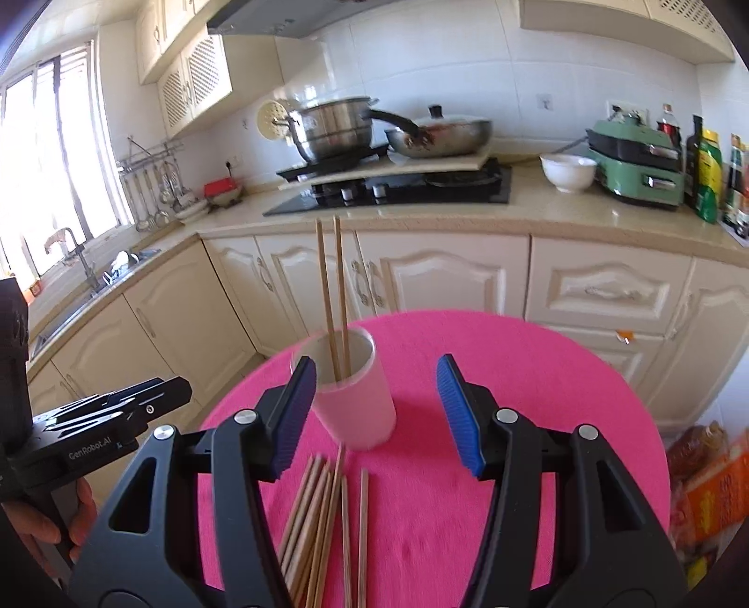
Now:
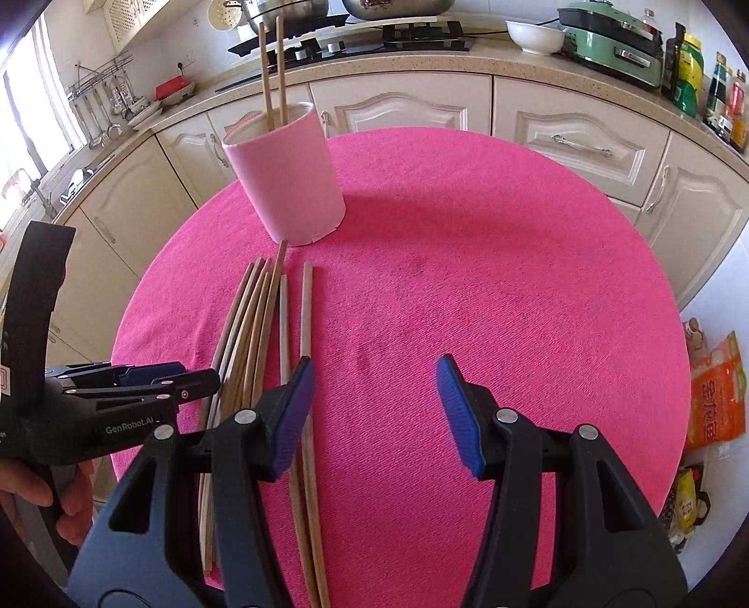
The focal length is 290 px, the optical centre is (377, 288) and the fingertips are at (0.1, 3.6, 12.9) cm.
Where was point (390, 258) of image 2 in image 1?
[431, 471]
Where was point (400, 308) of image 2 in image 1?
[437, 515]
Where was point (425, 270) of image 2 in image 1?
[458, 485]
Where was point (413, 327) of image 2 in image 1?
[445, 529]
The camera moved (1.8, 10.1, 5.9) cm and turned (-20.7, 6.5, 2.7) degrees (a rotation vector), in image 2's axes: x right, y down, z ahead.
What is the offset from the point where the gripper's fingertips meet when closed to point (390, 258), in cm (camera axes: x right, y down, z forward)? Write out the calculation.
Same point in image 1: (431, 471)
Lens distortion: too large to triangulate
Depth by eye ≈ 21.7 cm
Right of the camera = (x - centre x) × depth / focal length = (390 - 377) × 21.7 / 290 = 1.0 cm
Down from the camera = (y - centre y) × depth / focal length = (258 - 288) × 21.7 / 290 = -2.2 cm
Offset = (right, down, depth) - fingertips = (1.0, -2.2, 21.7) - (0.1, 3.6, 12.9) = (0.9, -5.8, 8.8) cm
Would the fingertips close on that exact spot? no
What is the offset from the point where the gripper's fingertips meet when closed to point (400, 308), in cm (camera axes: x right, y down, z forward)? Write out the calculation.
Same point in image 1: (437, 515)
Lens distortion: too large to triangulate
Depth by eye ≈ 18.9 cm
Right of the camera = (x - centre x) × depth / focal length = (400 - 377) × 18.9 / 290 = 1.5 cm
Down from the camera = (y - centre y) × depth / focal length = (308 - 288) × 18.9 / 290 = 1.3 cm
Offset = (right, down, depth) - fingertips = (1.5, 1.3, 18.9) - (0.1, 3.6, 12.9) = (1.4, -2.3, 6.0) cm
Would the fingertips close on that exact spot? no
